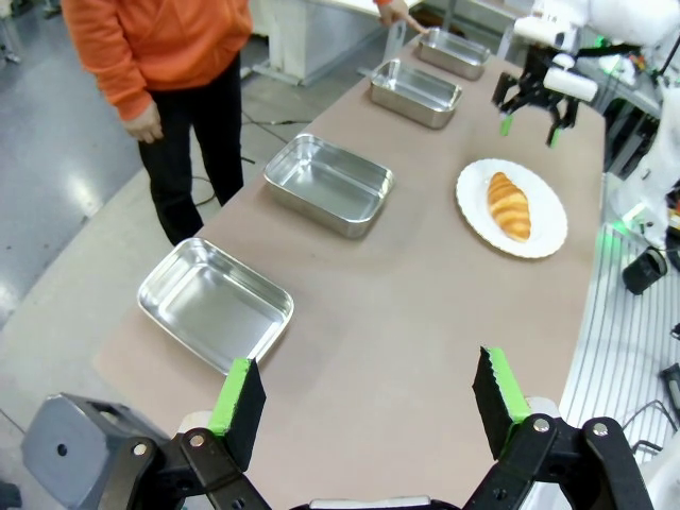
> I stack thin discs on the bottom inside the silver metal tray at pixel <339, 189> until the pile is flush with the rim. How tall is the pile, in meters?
0.051 metres
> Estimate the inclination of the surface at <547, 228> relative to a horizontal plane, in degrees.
9°
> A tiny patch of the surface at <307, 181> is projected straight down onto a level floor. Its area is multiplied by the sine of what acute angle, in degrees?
83°
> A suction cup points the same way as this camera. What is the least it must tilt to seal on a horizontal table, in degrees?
32°
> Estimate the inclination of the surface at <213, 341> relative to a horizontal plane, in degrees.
1°
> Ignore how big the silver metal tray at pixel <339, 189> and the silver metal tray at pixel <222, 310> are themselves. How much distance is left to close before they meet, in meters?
0.122 metres
